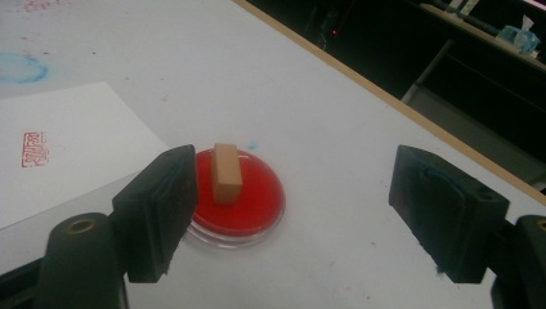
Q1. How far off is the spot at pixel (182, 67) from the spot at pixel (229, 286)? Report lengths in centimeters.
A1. ~24.3 centimeters

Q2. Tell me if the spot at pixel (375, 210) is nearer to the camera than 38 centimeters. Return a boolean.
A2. True

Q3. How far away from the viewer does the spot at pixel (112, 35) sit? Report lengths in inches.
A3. Around 12.4 inches.

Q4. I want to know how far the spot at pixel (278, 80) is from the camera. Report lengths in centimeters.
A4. 36.8 centimeters, roughly.

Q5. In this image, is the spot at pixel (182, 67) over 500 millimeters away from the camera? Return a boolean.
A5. False

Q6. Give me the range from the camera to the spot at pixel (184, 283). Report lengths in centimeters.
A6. Depth: 15.5 centimeters.

